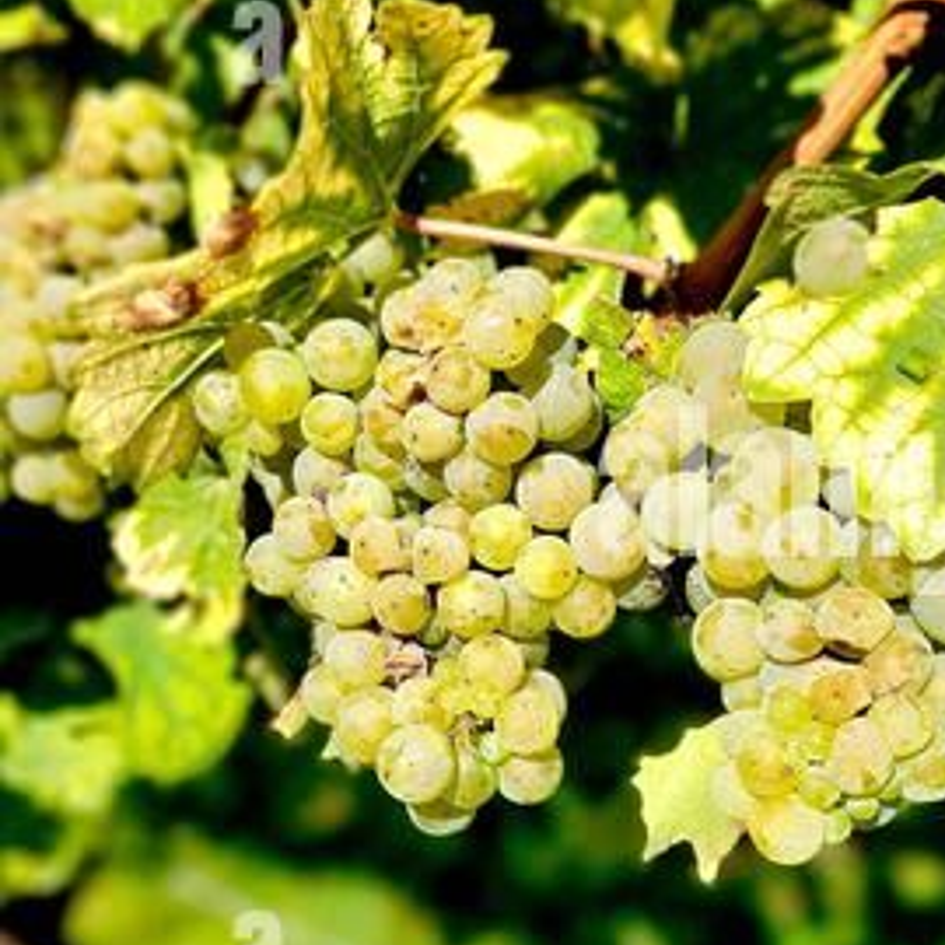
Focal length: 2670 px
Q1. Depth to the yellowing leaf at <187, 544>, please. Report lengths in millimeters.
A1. 480 millimeters.

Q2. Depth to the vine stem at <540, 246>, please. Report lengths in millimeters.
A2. 423 millimeters.

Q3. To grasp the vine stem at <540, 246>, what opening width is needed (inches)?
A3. 0.1 inches.

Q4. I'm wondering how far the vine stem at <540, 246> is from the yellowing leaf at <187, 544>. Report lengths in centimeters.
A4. 10.1 centimeters.

